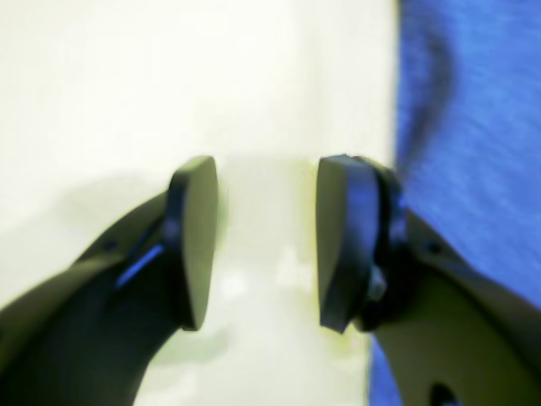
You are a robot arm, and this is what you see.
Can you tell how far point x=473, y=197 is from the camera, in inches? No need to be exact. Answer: 8 in
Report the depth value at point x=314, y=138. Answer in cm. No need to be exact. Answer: 18 cm
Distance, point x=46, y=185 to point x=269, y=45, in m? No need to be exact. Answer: 0.10 m
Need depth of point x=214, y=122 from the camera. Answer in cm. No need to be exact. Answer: 17 cm
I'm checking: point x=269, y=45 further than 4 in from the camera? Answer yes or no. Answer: yes
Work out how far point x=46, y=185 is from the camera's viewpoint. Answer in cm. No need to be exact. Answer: 15 cm
